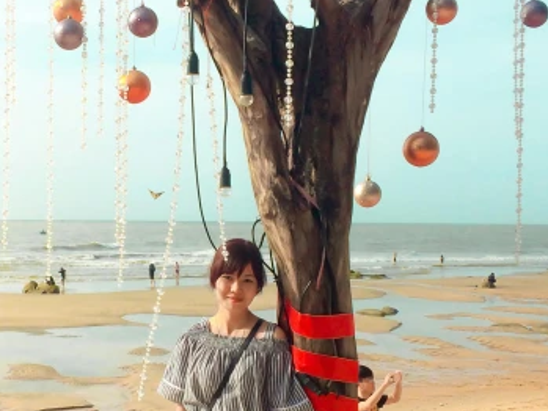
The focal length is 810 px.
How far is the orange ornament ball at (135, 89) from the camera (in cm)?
392.8
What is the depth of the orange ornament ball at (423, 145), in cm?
414.8
